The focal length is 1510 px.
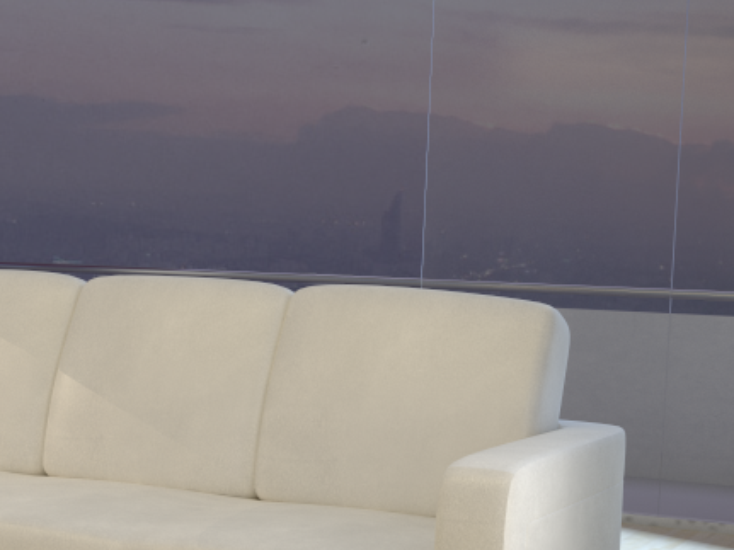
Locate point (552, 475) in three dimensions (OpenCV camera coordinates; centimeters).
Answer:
(34, 37, 274)

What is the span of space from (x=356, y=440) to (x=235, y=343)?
404 millimetres

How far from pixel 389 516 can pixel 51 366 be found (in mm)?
1022

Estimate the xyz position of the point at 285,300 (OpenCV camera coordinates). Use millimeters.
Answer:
(-189, 60, 3494)

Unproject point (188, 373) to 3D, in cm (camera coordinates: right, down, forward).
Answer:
(-41, 23, 345)

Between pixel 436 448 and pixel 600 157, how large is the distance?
9.11 ft

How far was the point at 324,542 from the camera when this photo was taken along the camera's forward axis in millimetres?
2775

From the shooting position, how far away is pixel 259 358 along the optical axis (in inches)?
135

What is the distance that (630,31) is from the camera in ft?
18.6

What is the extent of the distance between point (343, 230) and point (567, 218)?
18.9 feet

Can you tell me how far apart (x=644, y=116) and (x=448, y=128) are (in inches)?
30.5

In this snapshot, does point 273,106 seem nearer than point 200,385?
No

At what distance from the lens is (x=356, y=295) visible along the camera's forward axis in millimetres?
3389

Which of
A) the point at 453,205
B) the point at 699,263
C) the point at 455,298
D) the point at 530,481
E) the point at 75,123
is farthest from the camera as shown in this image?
the point at 75,123

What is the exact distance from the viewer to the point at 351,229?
37.6 feet

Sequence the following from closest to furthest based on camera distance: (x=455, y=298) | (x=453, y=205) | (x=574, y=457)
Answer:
(x=574, y=457), (x=455, y=298), (x=453, y=205)

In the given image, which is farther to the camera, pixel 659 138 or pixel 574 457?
pixel 659 138

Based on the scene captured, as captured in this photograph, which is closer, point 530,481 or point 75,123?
point 530,481

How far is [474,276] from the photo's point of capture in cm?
592

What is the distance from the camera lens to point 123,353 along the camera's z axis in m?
3.54

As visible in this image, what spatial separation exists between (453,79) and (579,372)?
4.08 ft

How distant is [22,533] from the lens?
115 inches

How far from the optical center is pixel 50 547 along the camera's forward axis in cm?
289
